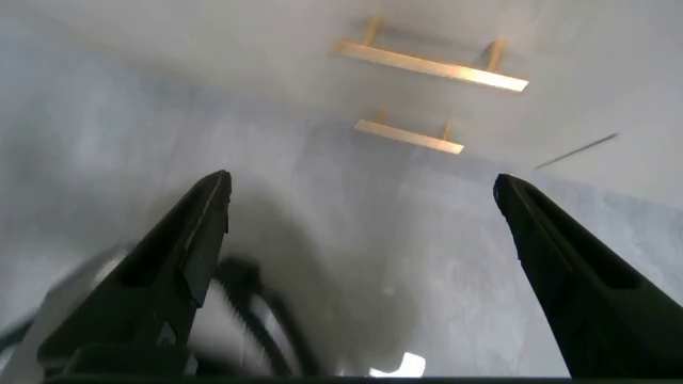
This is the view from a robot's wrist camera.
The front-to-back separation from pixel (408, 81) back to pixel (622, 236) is 245 millimetres.
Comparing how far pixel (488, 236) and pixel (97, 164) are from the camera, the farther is pixel (97, 164).
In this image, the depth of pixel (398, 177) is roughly 677 millimetres.
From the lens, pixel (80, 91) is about 811 millimetres away.
